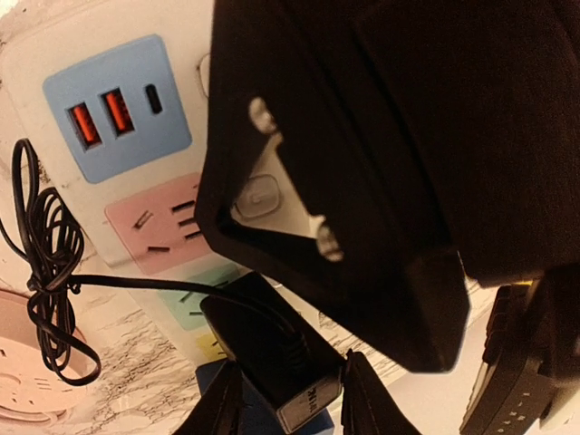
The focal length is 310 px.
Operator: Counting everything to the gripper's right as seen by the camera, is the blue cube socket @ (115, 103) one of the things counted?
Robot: no
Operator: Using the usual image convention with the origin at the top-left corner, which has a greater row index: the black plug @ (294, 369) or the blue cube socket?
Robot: the black plug
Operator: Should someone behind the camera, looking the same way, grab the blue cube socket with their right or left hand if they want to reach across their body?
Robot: right
